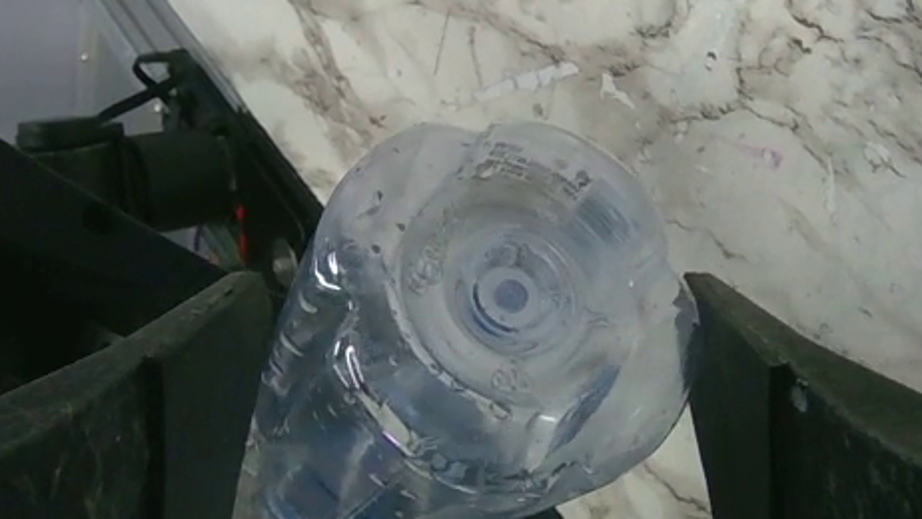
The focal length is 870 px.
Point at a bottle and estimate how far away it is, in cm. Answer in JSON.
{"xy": [479, 368], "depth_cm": 13.2}
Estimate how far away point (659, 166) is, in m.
0.301
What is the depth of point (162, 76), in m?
0.586
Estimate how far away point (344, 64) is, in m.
0.443
